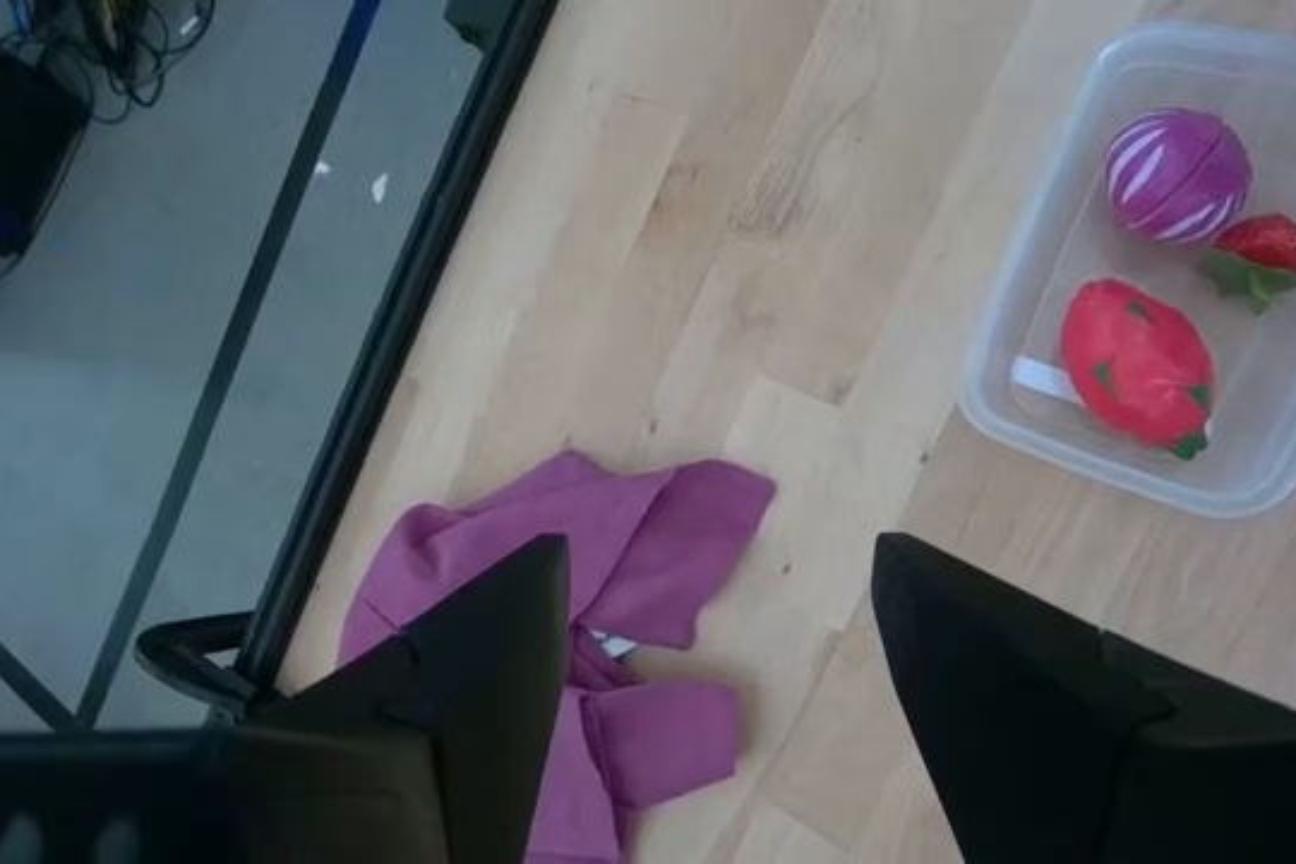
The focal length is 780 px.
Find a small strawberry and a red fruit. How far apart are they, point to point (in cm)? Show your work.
Small strawberry: pixel (1263, 246), depth ≈ 29.9 cm
Red fruit: pixel (1136, 361), depth ≈ 29.4 cm
Difference in the image plane ≈ 7.0 cm
Depth difference = 29.9 − 29.4 = 0.5 cm
Total distance = √(difference in the image plane² + depth difference²) = √(7.0² + 0.5²) = 7.0 cm
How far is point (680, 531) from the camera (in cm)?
38.9
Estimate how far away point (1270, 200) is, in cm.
31.9
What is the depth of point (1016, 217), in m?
0.36
